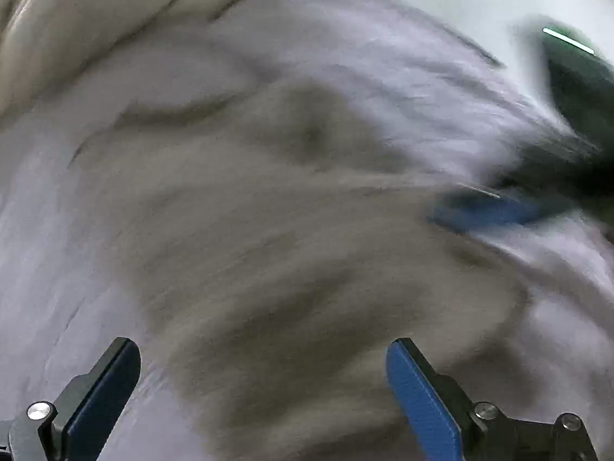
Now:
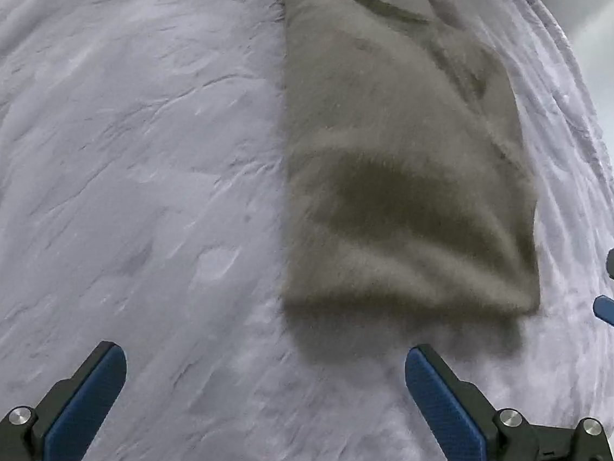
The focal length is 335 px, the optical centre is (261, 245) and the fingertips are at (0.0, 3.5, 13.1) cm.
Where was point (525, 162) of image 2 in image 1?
[407, 176]
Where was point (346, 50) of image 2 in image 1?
[152, 218]
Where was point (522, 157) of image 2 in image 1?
[401, 174]
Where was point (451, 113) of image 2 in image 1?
[295, 197]
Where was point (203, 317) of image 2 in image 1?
out of view
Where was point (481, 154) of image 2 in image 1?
[353, 211]
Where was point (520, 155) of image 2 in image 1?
[397, 175]
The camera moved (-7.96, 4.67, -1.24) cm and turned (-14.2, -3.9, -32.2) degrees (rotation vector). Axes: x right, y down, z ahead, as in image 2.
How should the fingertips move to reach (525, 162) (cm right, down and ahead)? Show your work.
In image 1: (407, 176)
Lens distortion: too large to triangulate
Depth ≈ 20.5 cm
Right of the camera ≈ 21.6 cm
Down from the camera ≈ -6.8 cm
Offset = (right, down, depth) − fingertips = (21.6, -6.8, 20.5) − (0.0, 3.5, 13.1) = (21.6, -10.3, 7.4) cm
If I closed now, would that point be between the fingertips? no
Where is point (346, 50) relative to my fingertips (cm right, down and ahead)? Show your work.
In image 1: (152, 218)
Lens distortion: too large to triangulate
Depth ≈ 19.5 cm
Right of the camera ≈ 5.8 cm
Down from the camera ≈ -13.3 cm
Offset = (right, down, depth) − fingertips = (5.8, -13.3, 19.5) − (0.0, 3.5, 13.1) = (5.8, -16.8, 6.4) cm
If I closed now, would that point be between the fingertips? no
